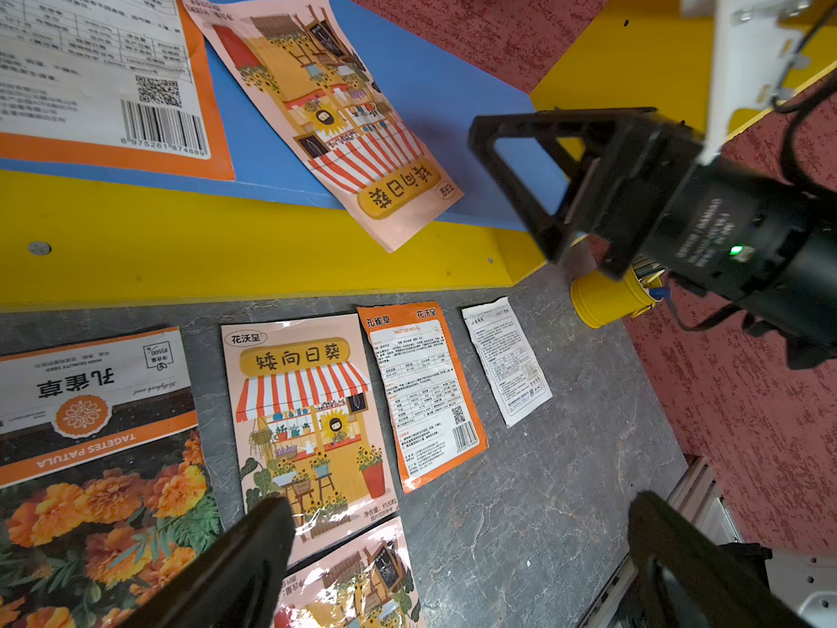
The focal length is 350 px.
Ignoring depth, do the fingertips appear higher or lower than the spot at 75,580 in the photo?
higher
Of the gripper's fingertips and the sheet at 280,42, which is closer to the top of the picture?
the sheet at 280,42
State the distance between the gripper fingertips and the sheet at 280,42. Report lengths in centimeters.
28.4
